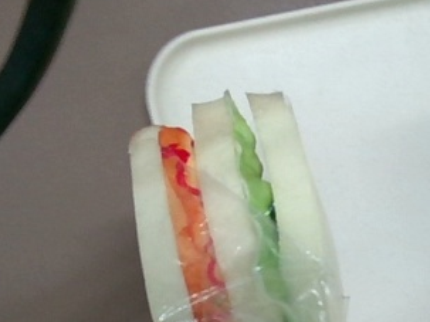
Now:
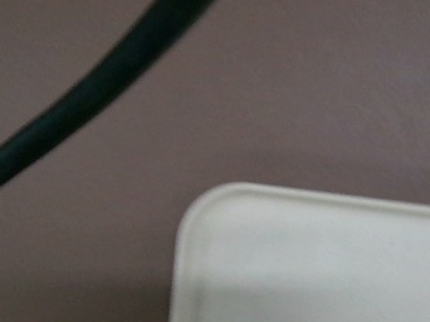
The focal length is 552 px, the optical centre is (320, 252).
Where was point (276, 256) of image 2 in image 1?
[243, 96]
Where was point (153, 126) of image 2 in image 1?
[81, 11]
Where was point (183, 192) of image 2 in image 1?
[134, 66]
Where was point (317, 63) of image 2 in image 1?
out of view
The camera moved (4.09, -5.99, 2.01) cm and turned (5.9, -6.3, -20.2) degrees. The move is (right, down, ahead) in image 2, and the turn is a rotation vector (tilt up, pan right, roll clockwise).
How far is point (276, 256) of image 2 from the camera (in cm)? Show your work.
Same point in image 1: (243, 96)
Lens distortion: small
With the camera's turn undone = (243, 96) rotated by (-5.9, 6.3, 20.2) degrees = (351, 149)
Disparity in y = 149 - 256 = -107 px
Pixels from centre = 149 - 252 = -103 px
Depth = (focal length · move down - pixels from centre · move ahead) / disparity = (552 · (-5.99) - (-103) · 2.01) / (-107) = (-3306.48 - (-207.03)) / (-107) = -3099.45 / (-107) = 29.0 cm
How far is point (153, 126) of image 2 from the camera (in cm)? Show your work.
Same point in image 1: (81, 11)
Lens distortion: small
With the camera's turn undone = (81, 11) rotated by (-5.9, 6.3, 20.2) degrees = (237, 30)
Disparity in y = 30 - 126 = -96 px
Pixels from centre = 30 - 252 = -222 px
Depth = (focal length · move down - pixels from centre · move ahead) / disparity = (552 · (-5.99) - (-222) · 2.01) / (-96) = (-3306.48 - (-446.22)) / (-96) = -2860.26 / (-96) = 29.8 cm
